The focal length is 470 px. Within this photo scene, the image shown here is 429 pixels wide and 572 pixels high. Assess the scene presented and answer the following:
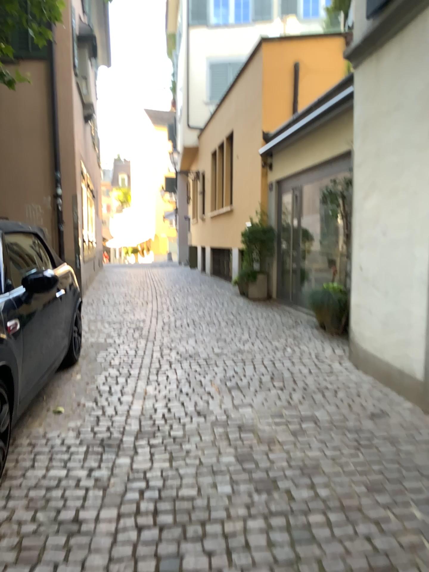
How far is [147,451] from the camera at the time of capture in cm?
288

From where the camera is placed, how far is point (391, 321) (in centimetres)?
381

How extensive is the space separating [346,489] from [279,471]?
0.37 metres

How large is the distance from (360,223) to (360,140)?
76 centimetres

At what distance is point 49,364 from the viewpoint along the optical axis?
379 cm

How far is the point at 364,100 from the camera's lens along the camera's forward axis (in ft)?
13.8

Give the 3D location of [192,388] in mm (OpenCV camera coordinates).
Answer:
(-182, 926, 4020)

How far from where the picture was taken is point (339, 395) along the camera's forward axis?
3.76 m

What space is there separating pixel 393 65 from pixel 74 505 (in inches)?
146

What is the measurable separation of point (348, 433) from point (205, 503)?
1.18 m

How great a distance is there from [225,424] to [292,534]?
1238 mm

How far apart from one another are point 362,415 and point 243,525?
153cm

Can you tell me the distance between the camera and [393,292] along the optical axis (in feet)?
12.3

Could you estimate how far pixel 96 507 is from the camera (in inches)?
89.6

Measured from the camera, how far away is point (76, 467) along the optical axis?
2660mm

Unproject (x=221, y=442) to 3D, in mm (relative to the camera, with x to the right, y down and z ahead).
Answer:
(48, 1019, 2965)

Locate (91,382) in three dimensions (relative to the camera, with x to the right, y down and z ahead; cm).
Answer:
(-108, 91, 419)

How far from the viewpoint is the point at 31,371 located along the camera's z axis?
3207mm
